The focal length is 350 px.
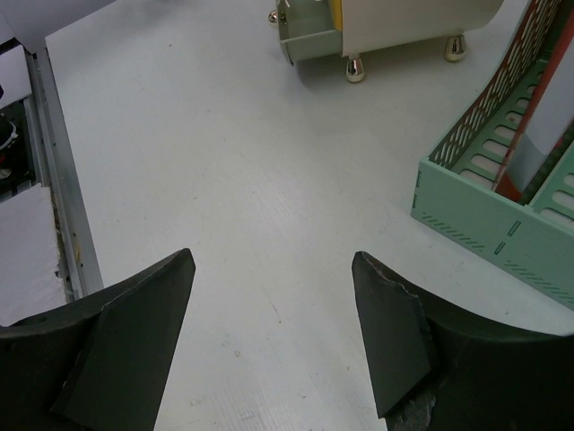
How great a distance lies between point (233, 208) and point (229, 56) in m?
0.285

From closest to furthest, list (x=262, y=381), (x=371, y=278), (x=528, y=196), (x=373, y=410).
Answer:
(x=371, y=278) < (x=528, y=196) < (x=373, y=410) < (x=262, y=381)

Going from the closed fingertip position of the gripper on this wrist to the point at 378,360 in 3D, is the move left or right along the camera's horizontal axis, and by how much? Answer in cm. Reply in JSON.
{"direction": "right", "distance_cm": 3.5}

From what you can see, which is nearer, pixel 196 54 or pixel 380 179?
pixel 380 179

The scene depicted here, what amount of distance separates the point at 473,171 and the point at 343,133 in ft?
0.491

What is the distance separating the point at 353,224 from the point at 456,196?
0.108 meters

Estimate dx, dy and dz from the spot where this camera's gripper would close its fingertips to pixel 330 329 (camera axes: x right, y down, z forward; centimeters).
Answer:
(4.5, 8.1, 16.4)

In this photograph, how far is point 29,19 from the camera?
71.0 centimetres

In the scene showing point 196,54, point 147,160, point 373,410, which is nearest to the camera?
point 373,410

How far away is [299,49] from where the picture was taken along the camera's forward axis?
415 millimetres

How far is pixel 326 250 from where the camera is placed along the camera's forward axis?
0.352m

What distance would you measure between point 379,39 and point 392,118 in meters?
0.090

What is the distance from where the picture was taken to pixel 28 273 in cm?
41.5

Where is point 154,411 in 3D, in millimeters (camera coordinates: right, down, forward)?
(-42, 60, 109)

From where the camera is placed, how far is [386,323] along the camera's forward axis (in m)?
0.102

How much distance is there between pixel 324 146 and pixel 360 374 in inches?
9.88

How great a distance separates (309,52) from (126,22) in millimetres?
456

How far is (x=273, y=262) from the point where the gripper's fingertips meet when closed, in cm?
21.0

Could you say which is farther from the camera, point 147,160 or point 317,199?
point 147,160

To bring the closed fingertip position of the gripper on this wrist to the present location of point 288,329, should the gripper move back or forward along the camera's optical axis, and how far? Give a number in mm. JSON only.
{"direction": "forward", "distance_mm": 172}

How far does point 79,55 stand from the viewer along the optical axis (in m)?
0.648

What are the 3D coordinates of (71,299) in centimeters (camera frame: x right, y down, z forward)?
(-24.5, 8.9, 39.4)

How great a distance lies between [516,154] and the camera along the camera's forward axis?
0.795ft

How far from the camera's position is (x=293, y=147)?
1.401 feet

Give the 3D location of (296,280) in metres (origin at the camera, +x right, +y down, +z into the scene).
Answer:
(0.009, 0.058, 0.343)

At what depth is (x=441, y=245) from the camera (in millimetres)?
330

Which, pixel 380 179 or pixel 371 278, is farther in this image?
pixel 380 179
